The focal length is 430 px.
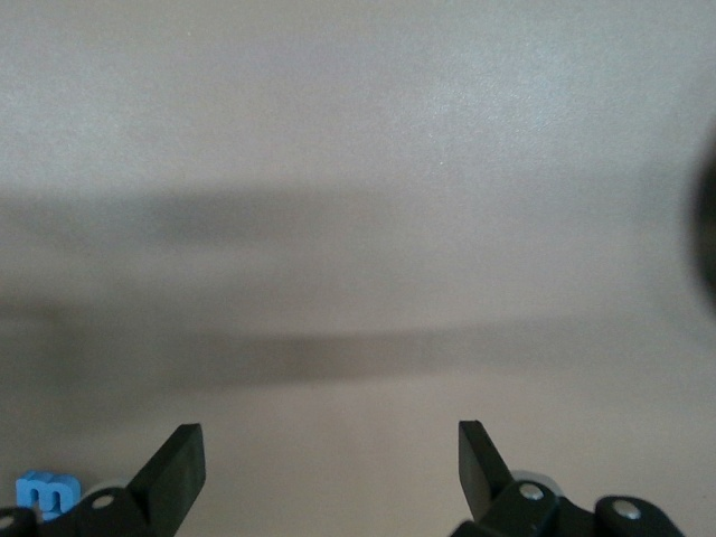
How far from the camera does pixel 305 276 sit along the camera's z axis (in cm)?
25.1

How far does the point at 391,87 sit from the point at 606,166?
12.5 centimetres

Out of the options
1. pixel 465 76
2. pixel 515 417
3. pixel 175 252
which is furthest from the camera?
pixel 515 417

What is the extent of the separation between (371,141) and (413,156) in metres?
0.02

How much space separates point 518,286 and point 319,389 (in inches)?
5.32

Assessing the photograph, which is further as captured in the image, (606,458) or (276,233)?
(606,458)

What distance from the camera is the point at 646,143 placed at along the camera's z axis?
0.756 ft

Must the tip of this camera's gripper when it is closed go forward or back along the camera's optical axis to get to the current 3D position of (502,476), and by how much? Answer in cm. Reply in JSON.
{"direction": "back", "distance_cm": 4.9}

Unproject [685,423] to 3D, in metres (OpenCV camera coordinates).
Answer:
(0.206, 0.097, 0.273)

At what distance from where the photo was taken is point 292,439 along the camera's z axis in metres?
0.28

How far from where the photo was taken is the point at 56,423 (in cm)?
27.7

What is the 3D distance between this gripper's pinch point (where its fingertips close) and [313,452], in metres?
0.13

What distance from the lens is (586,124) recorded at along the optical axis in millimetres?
228

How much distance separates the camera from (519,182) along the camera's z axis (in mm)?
236

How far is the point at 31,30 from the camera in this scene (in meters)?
0.22

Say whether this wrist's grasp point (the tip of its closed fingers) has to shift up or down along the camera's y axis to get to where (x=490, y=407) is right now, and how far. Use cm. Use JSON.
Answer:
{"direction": "down", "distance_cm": 2.7}

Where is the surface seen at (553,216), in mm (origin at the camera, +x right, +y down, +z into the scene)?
(108, -30, 241)

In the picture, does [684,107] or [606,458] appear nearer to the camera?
[684,107]

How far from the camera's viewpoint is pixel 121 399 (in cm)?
27.2

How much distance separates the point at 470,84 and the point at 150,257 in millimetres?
201

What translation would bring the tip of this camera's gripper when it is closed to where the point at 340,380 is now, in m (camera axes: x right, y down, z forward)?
(-0.001, 0.009, 0.104)

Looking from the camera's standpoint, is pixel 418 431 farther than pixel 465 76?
Yes

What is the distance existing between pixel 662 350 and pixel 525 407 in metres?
0.09

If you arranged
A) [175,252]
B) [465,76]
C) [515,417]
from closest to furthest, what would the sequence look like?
[465,76] → [175,252] → [515,417]

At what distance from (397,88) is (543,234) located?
0.372ft

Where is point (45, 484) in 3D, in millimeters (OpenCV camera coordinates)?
(-205, 140, 279)

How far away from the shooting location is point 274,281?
25.1 cm
